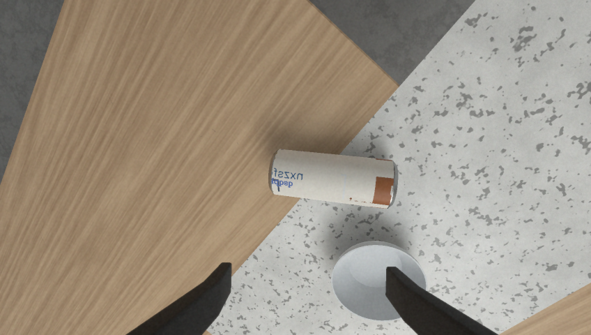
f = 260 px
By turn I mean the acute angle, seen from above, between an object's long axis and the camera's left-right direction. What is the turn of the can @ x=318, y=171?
3 degrees
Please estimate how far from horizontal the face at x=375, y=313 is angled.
71 degrees
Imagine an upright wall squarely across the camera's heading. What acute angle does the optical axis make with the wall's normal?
69 degrees
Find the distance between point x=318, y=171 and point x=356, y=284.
18.5 centimetres
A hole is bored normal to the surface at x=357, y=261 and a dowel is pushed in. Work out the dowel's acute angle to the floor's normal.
0 degrees
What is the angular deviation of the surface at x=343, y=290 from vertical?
29 degrees
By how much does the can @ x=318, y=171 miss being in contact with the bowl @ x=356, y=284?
4.4 centimetres
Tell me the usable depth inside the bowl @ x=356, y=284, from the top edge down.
3.4 centimetres
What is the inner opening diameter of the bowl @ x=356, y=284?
10.7 centimetres
